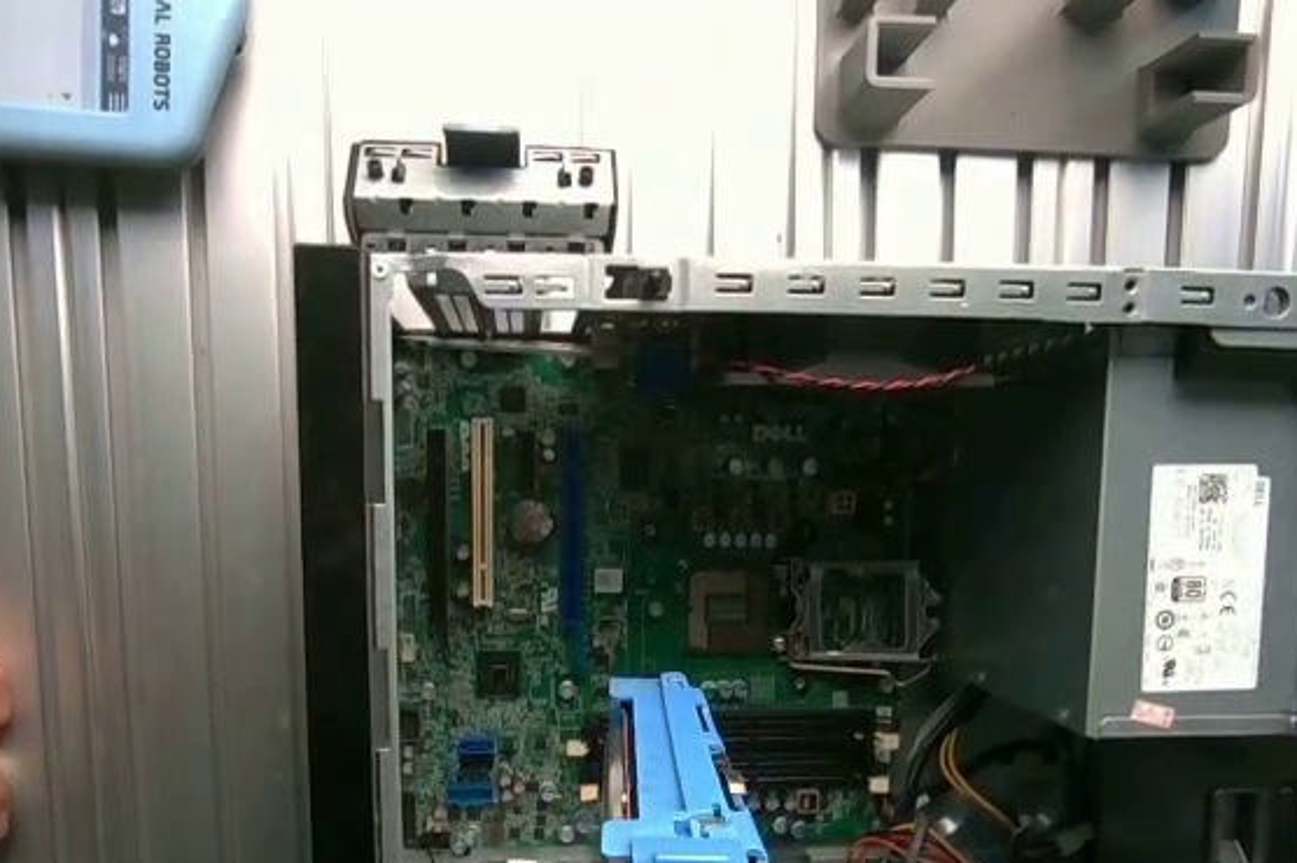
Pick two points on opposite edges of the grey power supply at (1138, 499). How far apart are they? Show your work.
Real span ≈ 13.5 cm
Opposite edges: (1121, 735), (1150, 335)
Span in the image = sqrt((1150 - 1121)^2 + (735 - 335)^2) = 401 px
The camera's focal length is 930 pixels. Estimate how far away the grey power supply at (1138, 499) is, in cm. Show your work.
Depth = focal length * real span / span in the image = 930 * 13.5 / 401 = 31.3 cm
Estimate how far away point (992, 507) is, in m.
0.379
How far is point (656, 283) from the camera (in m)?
0.271
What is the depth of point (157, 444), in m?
0.434
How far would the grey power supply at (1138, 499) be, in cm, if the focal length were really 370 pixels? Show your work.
Depth = focal length * real span / span in the image = 370 * 13.5 / 401 = 12.5 cm
